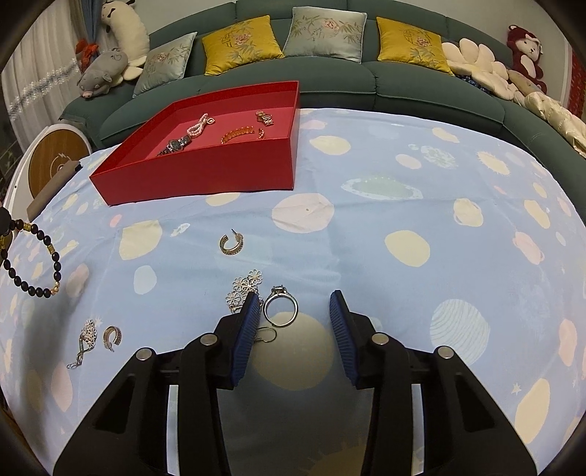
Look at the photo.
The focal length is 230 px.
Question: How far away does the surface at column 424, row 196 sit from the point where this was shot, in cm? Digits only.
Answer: 17.7

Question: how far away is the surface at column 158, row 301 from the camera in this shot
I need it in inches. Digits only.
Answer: 5.2

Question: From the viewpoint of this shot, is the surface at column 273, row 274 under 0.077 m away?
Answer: No

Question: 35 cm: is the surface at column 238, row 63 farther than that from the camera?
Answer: Yes

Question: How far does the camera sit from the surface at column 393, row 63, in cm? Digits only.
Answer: 73.9

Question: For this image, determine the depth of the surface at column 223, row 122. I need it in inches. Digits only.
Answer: 12.7

